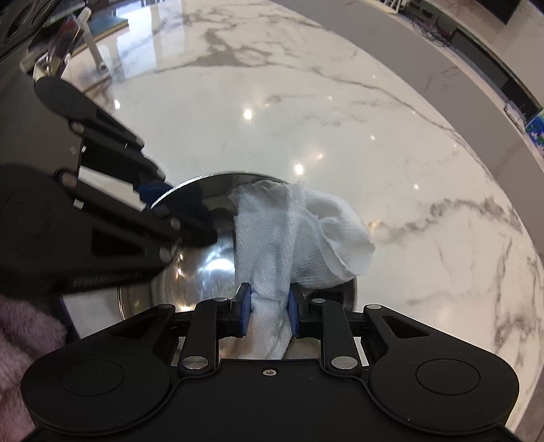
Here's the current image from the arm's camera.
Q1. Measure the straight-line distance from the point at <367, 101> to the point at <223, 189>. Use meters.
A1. 0.28 m

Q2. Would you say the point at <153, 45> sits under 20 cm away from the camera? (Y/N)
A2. N

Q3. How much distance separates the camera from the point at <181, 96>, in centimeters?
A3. 26 cm

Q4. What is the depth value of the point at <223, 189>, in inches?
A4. 6 in

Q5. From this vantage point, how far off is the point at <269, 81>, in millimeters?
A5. 290 mm

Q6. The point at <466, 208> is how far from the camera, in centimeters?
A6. 26 cm

